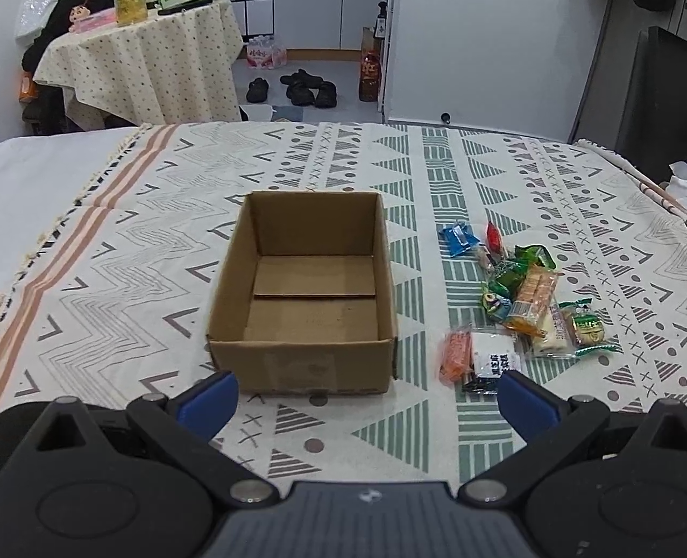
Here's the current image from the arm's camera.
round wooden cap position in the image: round wooden cap not visible
range to the spot at pixel column 437, row 94: 161.6 centimetres
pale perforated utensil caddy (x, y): no pale perforated utensil caddy in view
viewer distance to the spot at pixel column 566, row 128: 161.8 centimetres
patterned bedspread position in the image: column 104, row 252
pixel of the empty open cardboard box: column 303, row 295
